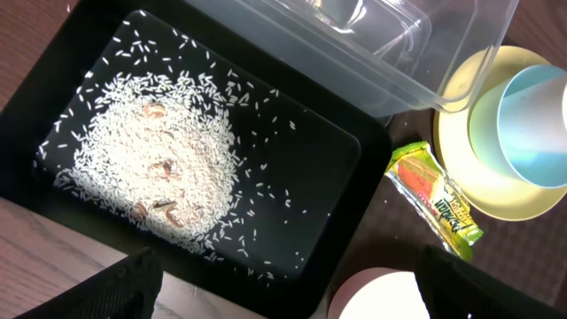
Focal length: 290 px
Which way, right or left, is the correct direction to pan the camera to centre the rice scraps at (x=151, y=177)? Left.
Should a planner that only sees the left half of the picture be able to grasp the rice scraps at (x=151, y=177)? Yes.
